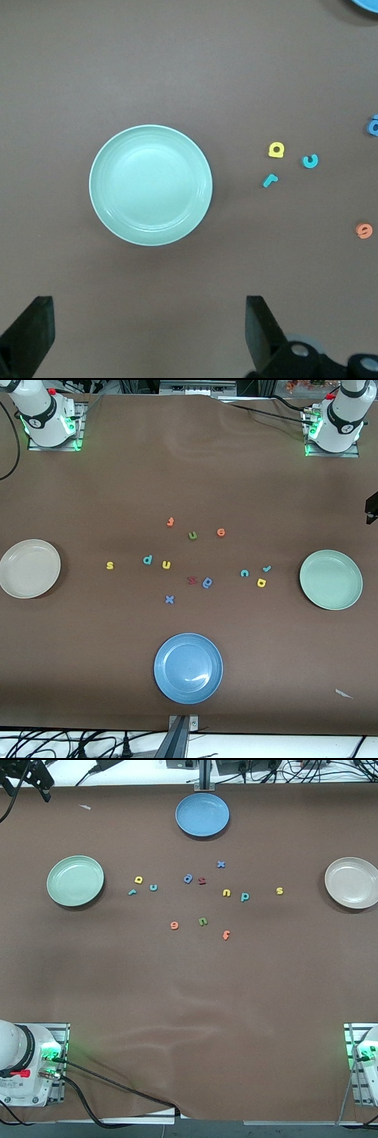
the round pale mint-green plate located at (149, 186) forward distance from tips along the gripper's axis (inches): 15
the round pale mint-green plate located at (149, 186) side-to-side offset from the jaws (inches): left by 1
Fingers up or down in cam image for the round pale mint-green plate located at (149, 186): up
